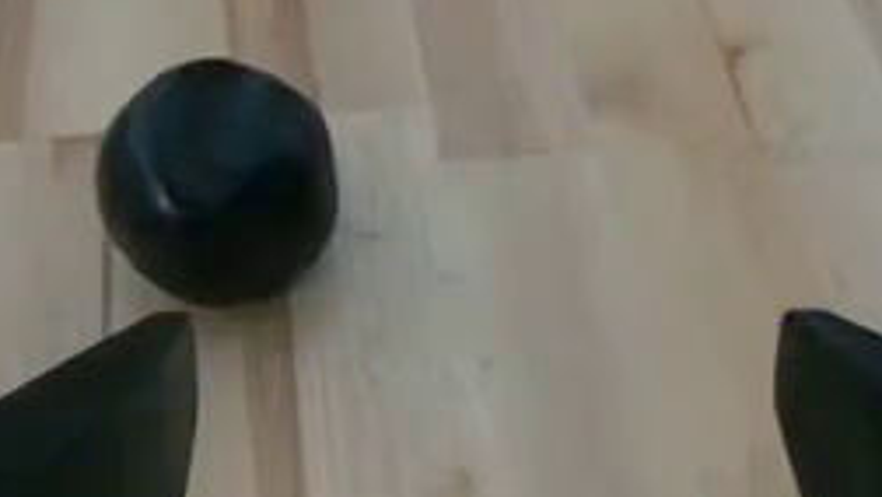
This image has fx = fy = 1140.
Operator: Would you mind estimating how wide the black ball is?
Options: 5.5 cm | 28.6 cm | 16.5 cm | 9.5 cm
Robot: 5.5 cm
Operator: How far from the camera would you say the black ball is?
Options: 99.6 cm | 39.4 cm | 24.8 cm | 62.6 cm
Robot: 24.8 cm
